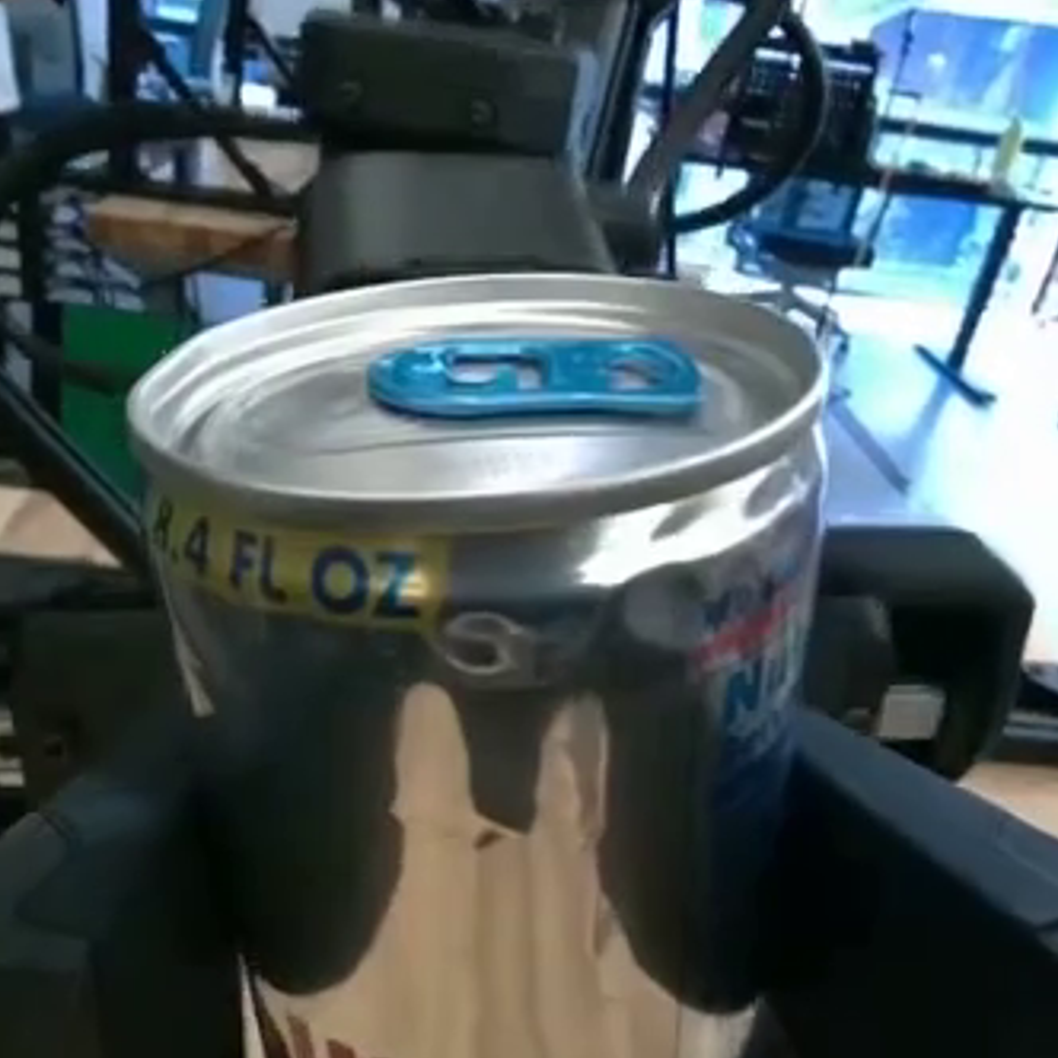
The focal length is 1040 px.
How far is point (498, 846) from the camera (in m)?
0.07
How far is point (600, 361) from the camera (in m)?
0.08
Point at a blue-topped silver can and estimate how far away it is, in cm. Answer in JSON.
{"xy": [489, 463], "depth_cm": 6.7}
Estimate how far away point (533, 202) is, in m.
0.18
